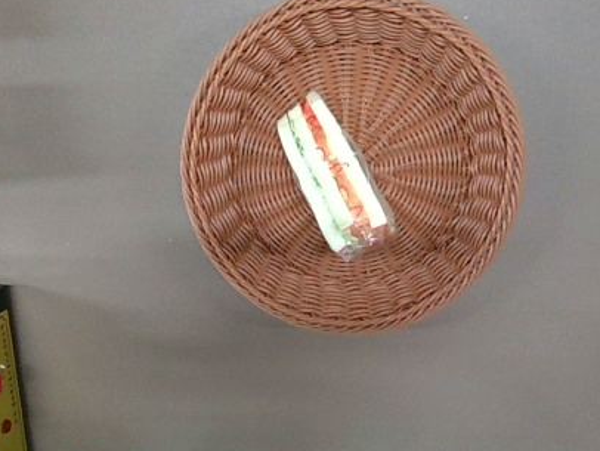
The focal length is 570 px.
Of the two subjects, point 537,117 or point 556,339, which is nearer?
point 537,117

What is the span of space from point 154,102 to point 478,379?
0.424 m

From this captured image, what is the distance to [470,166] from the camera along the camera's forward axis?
1.725 ft

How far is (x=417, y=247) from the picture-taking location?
54.6cm

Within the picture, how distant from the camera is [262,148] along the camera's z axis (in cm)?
54.0

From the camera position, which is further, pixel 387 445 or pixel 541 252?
pixel 387 445

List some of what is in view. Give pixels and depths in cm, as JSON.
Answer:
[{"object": "basket", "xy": [435, 266], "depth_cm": 53.1}, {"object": "sandwich", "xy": [334, 175], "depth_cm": 45.6}]

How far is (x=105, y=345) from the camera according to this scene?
604mm

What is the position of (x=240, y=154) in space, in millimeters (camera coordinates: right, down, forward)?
(-55, -64, 542)

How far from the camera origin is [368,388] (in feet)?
1.947

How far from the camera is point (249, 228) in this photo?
0.552 meters

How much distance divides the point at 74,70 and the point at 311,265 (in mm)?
284

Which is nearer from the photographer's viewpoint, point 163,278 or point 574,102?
point 574,102

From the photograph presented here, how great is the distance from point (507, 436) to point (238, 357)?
0.996 ft

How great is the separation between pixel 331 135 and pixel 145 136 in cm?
19.3

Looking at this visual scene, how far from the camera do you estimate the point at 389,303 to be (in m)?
0.530

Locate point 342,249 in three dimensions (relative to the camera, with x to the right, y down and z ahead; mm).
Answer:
(32, 18, 428)

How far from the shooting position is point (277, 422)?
1.997ft
